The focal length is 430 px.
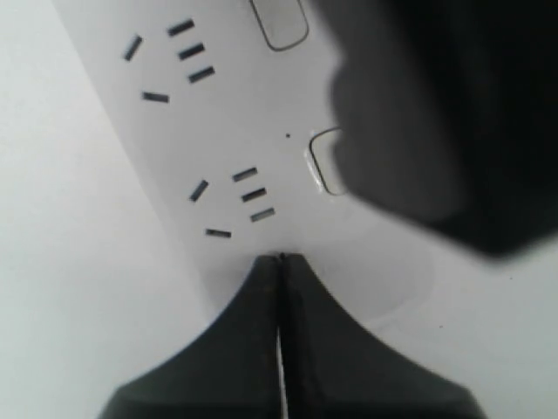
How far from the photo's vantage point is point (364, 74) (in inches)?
5.02

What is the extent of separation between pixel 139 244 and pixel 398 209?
9.2 cm

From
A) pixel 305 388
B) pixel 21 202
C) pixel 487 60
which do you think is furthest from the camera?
pixel 21 202

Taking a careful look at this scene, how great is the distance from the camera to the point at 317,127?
0.133 meters

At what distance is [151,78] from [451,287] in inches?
4.70

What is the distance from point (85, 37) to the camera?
0.133 meters

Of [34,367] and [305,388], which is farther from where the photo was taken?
[34,367]

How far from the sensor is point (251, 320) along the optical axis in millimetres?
82

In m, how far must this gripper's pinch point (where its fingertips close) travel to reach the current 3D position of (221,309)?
0.042

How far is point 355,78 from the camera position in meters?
0.128

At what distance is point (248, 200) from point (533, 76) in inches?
3.63

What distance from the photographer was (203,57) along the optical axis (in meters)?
0.130

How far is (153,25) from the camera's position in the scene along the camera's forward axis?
5.09 inches

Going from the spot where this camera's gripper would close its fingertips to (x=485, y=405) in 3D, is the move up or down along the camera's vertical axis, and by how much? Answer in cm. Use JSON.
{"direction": "down", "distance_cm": 4.6}

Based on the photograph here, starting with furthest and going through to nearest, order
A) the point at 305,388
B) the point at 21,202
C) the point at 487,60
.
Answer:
the point at 21,202 → the point at 487,60 → the point at 305,388

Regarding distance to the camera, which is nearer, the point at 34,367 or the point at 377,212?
the point at 377,212

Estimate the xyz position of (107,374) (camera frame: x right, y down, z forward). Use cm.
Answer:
(-6.7, 7.3, 17.0)

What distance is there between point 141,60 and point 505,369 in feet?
0.528

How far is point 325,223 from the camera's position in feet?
0.463

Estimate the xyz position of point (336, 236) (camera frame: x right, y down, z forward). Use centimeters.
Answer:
(1.9, 1.6, 14.2)

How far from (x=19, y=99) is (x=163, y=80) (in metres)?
0.052

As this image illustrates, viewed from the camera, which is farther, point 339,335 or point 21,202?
point 21,202

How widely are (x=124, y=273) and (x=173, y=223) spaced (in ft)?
0.101

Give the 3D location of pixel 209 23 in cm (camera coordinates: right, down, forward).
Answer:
(-2.0, -4.9, 12.8)

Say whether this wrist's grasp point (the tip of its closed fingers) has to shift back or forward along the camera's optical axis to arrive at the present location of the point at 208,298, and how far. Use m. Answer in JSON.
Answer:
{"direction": "forward", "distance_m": 0.034}

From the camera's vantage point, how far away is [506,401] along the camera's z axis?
0.513 feet

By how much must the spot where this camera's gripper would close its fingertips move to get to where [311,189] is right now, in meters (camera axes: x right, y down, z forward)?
(0.009, -0.032, 0.019)
